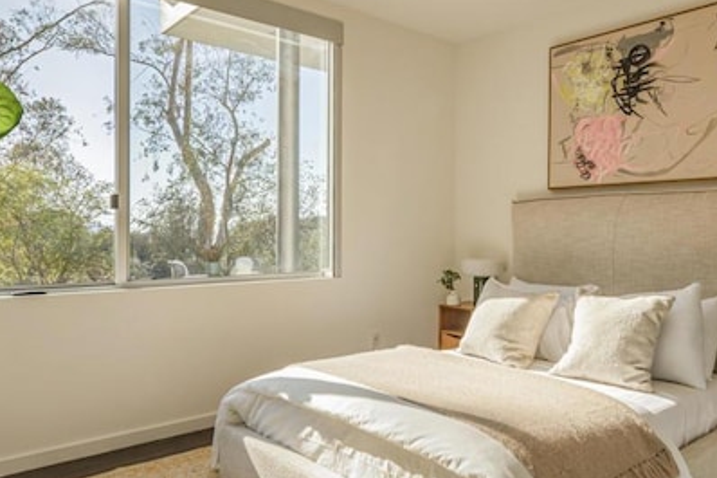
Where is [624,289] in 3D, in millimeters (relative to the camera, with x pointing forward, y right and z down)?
(3524, 1562, 290)

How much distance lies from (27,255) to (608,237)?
10.7 feet

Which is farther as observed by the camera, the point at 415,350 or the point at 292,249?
the point at 292,249

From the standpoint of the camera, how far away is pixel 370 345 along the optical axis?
168 inches

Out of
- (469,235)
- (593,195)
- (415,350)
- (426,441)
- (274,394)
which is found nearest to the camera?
(426,441)

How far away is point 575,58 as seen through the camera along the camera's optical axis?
12.7ft

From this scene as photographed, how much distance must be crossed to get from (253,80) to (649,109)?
2.44 meters

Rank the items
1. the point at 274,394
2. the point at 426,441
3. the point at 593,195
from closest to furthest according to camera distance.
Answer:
the point at 426,441, the point at 274,394, the point at 593,195

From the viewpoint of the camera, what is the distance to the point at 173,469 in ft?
9.25

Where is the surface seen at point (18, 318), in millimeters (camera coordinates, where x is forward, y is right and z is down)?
(2726, -1628, 377)

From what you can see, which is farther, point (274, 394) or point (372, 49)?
point (372, 49)

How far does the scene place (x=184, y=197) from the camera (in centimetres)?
339

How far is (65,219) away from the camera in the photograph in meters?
2.93

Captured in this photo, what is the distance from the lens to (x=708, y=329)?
118 inches

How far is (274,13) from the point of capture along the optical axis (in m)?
3.59

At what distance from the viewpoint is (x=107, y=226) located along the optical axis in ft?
10.1

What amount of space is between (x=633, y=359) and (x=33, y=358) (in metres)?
2.82

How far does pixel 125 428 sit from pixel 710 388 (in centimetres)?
293

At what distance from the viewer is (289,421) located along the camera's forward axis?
2.38 metres

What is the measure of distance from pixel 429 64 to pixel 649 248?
214cm

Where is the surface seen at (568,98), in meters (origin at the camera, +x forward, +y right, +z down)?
(3.92, 1.41, -0.95)

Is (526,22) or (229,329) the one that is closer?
(229,329)

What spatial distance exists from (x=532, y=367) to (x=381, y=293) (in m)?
1.47
